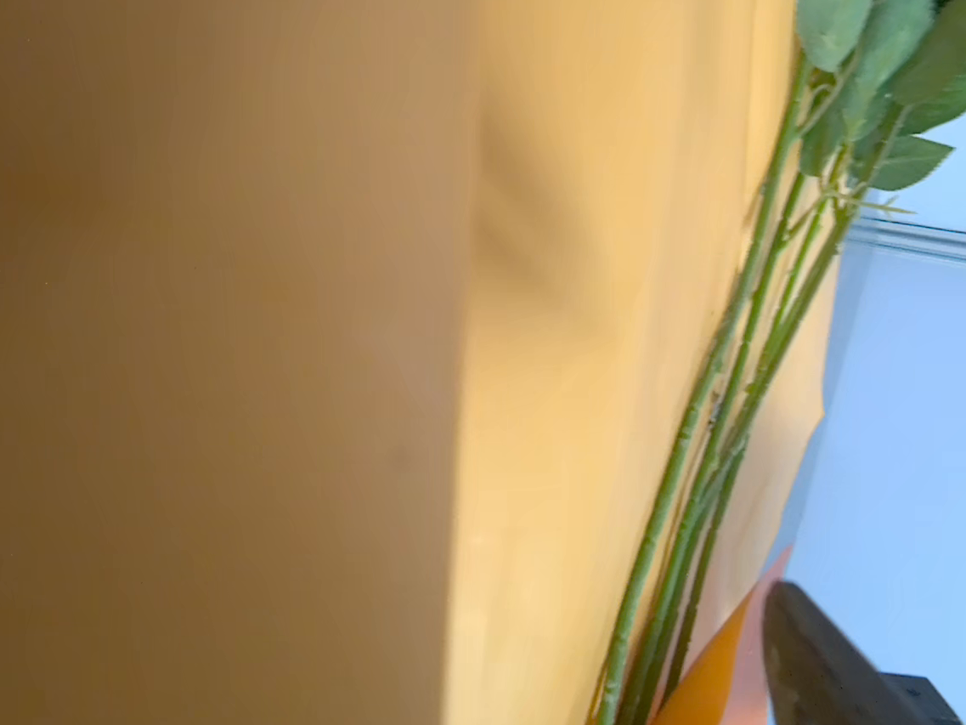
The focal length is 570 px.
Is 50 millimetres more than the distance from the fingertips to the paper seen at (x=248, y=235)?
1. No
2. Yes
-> 1
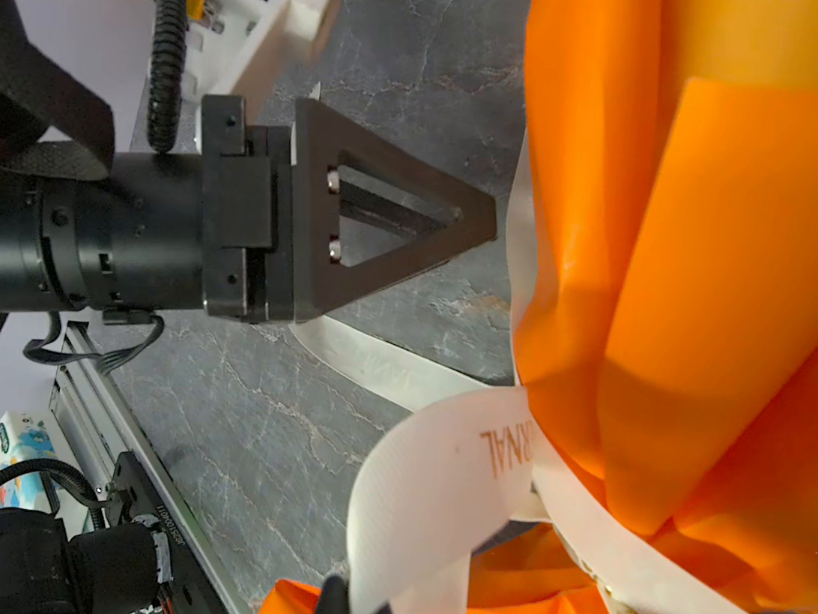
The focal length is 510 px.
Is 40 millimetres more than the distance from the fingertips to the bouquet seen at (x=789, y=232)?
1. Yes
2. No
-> 2
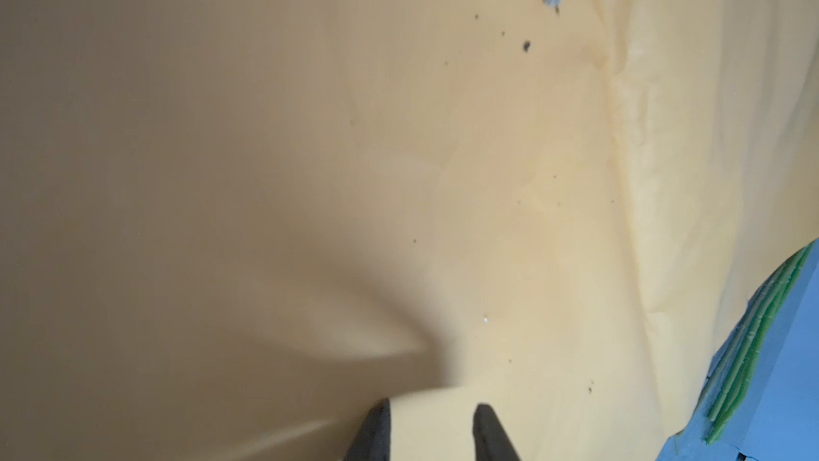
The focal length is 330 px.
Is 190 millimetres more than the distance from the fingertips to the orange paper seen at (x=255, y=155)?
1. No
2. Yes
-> 2
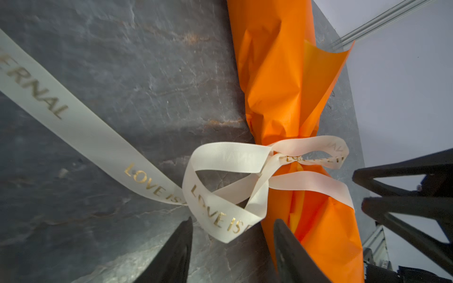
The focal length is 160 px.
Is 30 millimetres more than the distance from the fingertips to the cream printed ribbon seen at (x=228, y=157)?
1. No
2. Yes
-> 1
